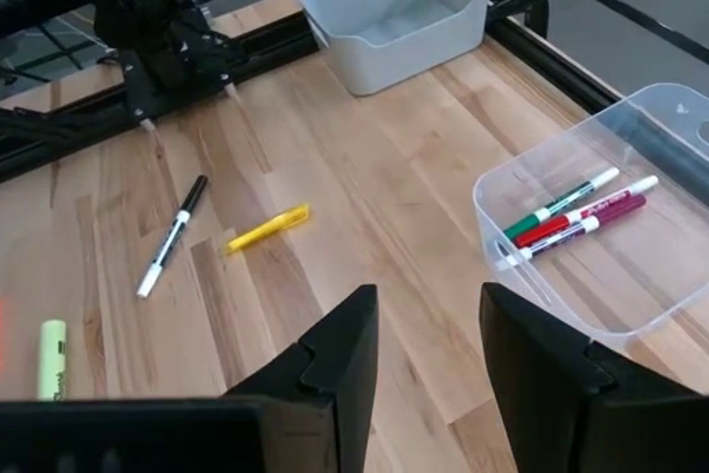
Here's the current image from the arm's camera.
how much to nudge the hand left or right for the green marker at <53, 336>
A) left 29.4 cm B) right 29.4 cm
A
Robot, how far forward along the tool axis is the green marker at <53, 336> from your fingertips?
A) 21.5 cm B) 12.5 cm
A
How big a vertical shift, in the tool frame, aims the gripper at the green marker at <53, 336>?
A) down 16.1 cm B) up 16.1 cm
A
